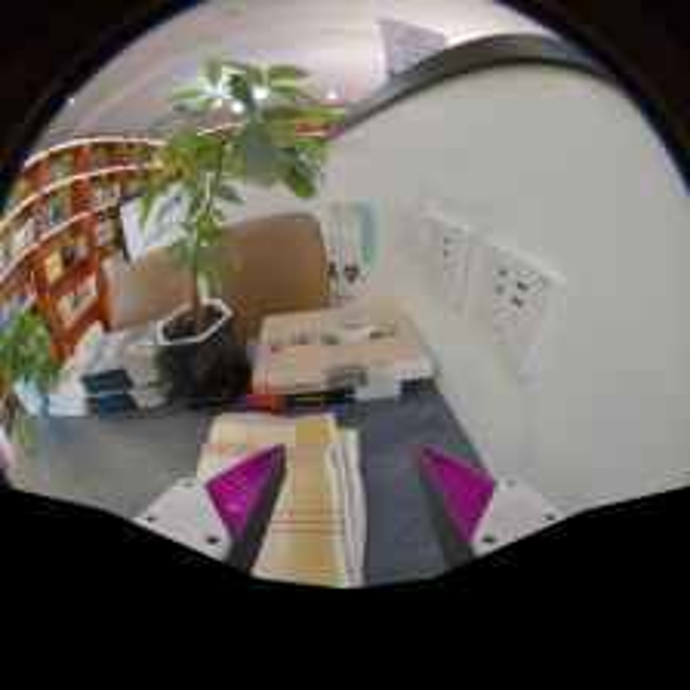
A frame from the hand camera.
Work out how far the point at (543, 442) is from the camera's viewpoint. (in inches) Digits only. 6.5
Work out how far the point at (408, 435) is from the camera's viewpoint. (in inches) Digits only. 12.3
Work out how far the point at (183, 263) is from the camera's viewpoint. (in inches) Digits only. 8.3
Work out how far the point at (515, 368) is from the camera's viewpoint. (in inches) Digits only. 7.7
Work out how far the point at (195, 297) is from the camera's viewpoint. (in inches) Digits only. 12.3
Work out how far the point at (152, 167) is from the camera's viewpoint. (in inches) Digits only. 96.1
